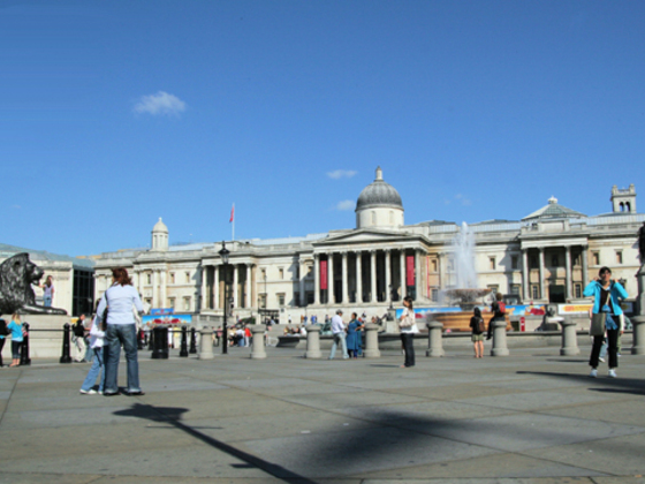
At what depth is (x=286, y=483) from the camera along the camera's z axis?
487 cm

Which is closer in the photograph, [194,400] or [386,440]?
[386,440]

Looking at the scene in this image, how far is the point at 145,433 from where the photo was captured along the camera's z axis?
23.0 feet

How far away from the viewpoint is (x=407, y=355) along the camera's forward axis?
17.0 meters

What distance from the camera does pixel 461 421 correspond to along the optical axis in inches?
294

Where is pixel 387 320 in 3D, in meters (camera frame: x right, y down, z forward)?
(4.59, 5.56, 44.40)

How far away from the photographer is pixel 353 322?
80.8 ft

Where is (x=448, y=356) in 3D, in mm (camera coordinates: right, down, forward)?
(4660, 4236, 23272)

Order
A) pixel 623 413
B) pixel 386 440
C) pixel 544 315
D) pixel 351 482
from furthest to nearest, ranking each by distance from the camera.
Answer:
pixel 544 315
pixel 623 413
pixel 386 440
pixel 351 482

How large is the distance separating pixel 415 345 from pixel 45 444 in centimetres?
2455

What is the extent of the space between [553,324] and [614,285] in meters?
36.7

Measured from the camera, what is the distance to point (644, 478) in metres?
4.83

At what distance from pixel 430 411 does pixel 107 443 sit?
4014 mm

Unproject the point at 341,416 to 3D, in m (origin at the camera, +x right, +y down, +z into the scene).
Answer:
(0.24, 2.20, 7.95)

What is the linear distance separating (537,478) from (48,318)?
23977 mm

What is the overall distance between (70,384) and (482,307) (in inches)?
1683

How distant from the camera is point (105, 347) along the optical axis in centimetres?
1092

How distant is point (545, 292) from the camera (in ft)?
262

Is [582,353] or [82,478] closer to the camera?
[82,478]

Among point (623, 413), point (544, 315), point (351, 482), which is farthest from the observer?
point (544, 315)

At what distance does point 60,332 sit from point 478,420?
22.6 m

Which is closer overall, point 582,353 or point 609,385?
point 609,385

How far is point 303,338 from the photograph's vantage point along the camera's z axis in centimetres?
3931
